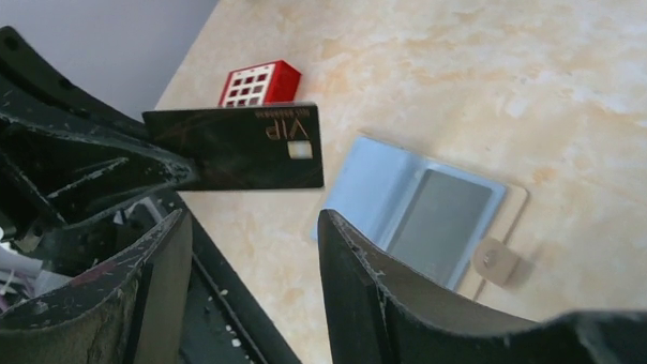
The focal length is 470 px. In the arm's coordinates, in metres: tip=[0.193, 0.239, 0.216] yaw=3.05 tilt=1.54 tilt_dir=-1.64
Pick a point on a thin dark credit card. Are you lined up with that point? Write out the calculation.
Thin dark credit card: pixel (252, 146)
Where the gripper would land, going straight down: (499, 346)
Gap right in the picture ≈ -0.029 m
Gap up in the picture ≈ 0.062 m
Picture right, in the arm's axes = (cos(yaw), sin(yaw)) = (cos(3.05), sin(3.05)) = (-0.996, 0.091)
Picture up, in the arm's axes = (-sin(yaw), cos(yaw)) = (-0.091, -0.996)
Move = gap right * picture right + gap up * picture up = -0.029 * (-0.996, 0.091) + 0.062 * (-0.091, -0.996) = (0.023, -0.064) m
New position = tip + move = (0.193, 0.239) + (0.023, -0.064) = (0.216, 0.175) m
Distance to move = sqrt(0.023^2 + (-0.064)^2) = 0.068 m
Lined up (within 0.02 m)? 0.068 >= 0.02, so no
